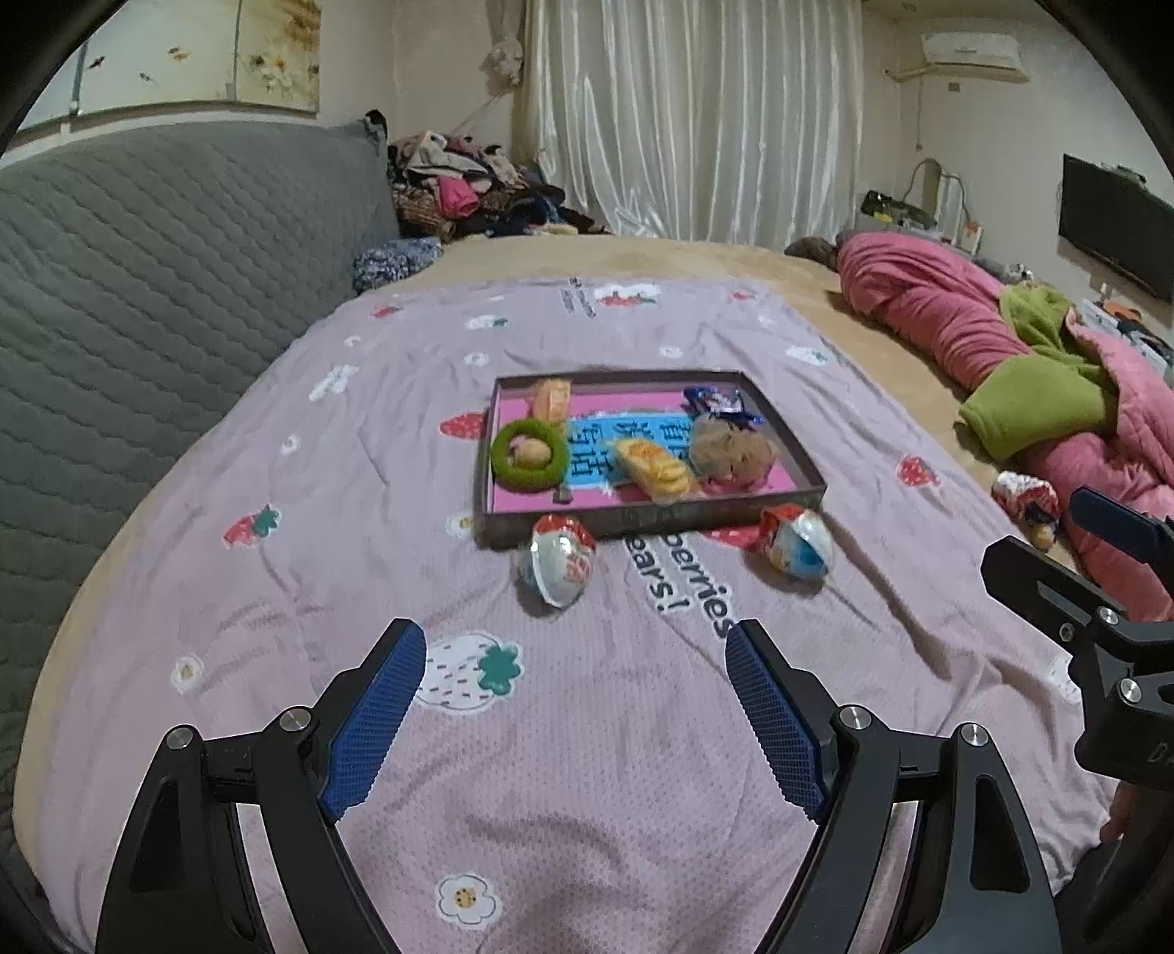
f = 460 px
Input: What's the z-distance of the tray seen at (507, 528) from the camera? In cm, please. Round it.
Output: 36 cm
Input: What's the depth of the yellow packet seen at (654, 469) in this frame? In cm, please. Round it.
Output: 37 cm
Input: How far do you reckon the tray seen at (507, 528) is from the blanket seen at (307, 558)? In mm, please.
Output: 176 mm
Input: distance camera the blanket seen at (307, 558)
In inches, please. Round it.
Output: 13 in
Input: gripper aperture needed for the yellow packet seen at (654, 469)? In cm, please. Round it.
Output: 4 cm
